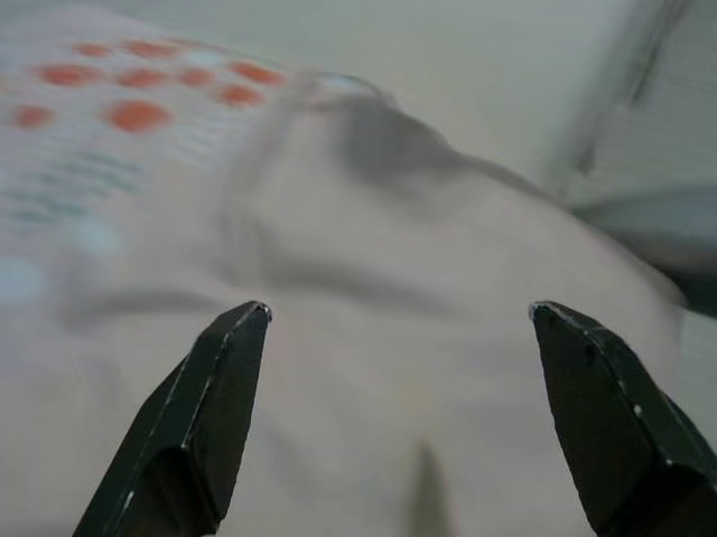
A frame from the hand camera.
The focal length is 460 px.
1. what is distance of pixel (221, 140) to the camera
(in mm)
Approximately 220mm.
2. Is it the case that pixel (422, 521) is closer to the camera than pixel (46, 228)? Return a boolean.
true
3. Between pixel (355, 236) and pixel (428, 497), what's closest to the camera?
Pixel (428, 497) is in front.
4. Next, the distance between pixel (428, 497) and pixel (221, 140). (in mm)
Estimated: 177mm.
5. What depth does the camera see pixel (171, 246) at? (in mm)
The depth is 189mm.
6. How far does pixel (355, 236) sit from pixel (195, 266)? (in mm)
Roughly 66mm.
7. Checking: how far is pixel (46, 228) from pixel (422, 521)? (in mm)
That's roughly 190mm.
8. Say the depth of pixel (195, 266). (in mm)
The depth is 184mm.
